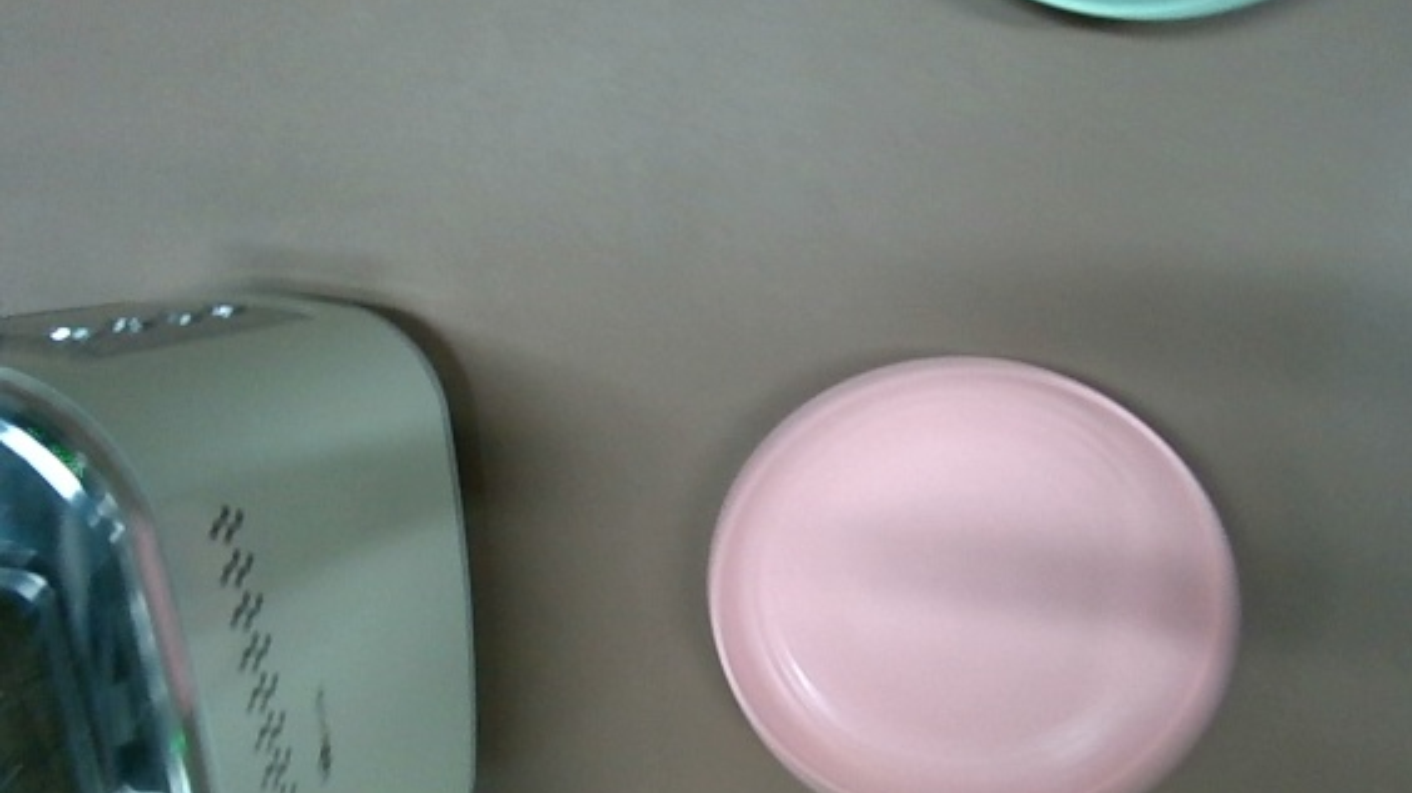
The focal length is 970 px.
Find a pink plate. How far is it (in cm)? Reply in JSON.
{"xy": [970, 584], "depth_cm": 39.5}
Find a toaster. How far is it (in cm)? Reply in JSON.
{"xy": [236, 621], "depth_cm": 27.5}
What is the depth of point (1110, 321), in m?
0.359
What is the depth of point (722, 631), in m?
0.401
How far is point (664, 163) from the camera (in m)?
0.365
